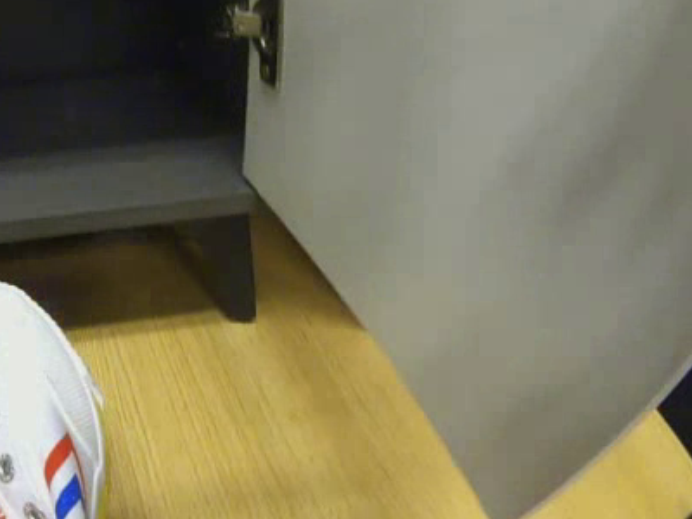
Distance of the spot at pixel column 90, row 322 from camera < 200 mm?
no

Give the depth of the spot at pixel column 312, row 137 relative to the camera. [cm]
25.3 cm

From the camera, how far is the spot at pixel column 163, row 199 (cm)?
28.2 cm

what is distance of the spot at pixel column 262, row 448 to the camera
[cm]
30.0 cm

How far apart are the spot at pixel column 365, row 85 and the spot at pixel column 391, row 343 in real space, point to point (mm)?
115 mm

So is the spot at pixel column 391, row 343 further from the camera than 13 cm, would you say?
yes

